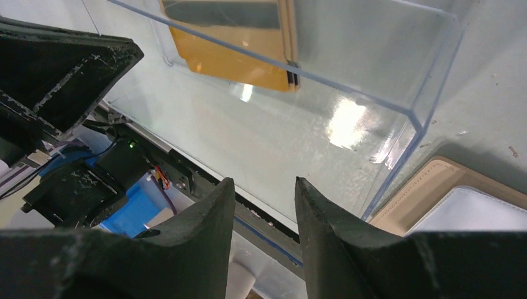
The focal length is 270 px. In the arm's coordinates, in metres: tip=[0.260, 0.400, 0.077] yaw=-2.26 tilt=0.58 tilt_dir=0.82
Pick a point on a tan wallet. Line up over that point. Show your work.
Tan wallet: at (442, 174)
Spot straight below the gripper: (314, 118)
Error right in the picture ≈ 0.083 m
Error up in the picture ≈ -0.003 m
Picture right, in the arm's axes = (cos(yaw), sin(yaw)) = (cos(-2.26), sin(-2.26)) = (-0.636, -0.772)
Picture up, in the arm's axes = (-sin(yaw), cos(yaw)) = (0.772, -0.636)
Move = error right * picture right + error up * picture up = 0.083 * (-0.636, -0.772) + (-0.003) * (0.772, -0.636) = (-0.055, -0.062) m
New position = tip + move = (0.260, 0.400) + (-0.055, -0.062) = (0.205, 0.338) m
Length of the move = sqrt((-0.055)^2 + (-0.062)^2) = 0.083 m
Lined up already (within 0.02 m)? 0.083 >= 0.02, so no
